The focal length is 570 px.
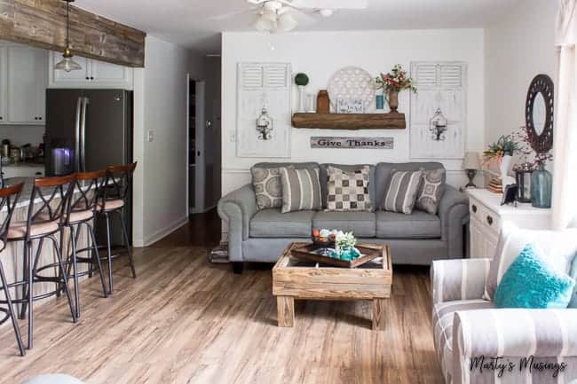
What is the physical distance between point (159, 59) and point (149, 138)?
0.94m

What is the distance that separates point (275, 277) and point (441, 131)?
3080mm

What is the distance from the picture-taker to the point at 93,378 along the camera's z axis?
2.94 metres

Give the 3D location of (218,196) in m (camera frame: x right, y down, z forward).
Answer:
(-1.17, 0.07, 9.60)

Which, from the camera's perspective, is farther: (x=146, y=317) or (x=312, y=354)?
(x=146, y=317)

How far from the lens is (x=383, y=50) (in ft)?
19.7

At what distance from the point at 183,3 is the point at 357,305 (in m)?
2.83

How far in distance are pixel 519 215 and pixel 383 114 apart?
2.50 m

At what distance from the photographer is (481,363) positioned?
2.12 meters

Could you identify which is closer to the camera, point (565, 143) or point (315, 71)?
point (565, 143)

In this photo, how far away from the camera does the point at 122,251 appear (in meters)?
6.13

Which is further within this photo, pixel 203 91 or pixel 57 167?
pixel 203 91

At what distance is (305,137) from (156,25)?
6.25 ft

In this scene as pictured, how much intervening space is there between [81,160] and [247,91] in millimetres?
1874

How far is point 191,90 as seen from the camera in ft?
27.8

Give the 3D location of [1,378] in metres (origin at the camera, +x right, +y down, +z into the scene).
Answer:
(-1.46, 0.95, 2.92)

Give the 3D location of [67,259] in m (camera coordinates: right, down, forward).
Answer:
(-1.67, 0.51, 4.36)

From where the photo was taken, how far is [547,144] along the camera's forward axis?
3.99 meters

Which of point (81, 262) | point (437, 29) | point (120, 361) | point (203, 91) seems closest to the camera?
point (120, 361)

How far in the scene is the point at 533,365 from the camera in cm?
213

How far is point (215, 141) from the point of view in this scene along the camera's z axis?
9.38 meters

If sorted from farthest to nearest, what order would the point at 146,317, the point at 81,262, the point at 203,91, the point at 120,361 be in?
the point at 203,91 > the point at 81,262 > the point at 146,317 > the point at 120,361

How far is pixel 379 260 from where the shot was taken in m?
3.93
